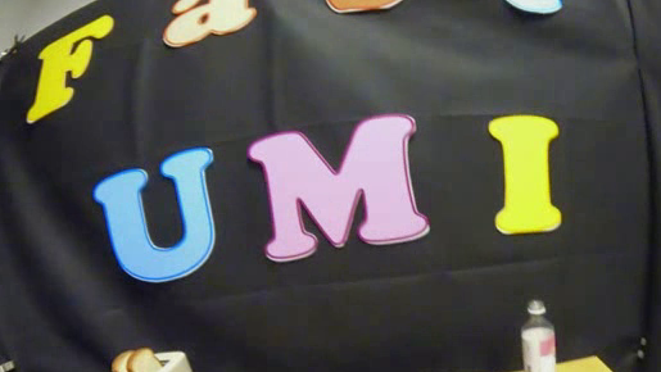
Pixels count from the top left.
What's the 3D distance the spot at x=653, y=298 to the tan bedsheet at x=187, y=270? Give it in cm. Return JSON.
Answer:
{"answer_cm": null}
Does the photo show a small bottle? Return JSON.
Answer:
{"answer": true}
What depth does the camera see the spot at x=626, y=330 at? Give it in cm. Return JSON.
Answer:
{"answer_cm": 80.8}
Estimate depth: the spot at x=593, y=232. Give it in cm. Return JSON.
Answer:
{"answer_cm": 84.5}
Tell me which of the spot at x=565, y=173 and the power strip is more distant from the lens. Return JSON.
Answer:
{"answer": null}
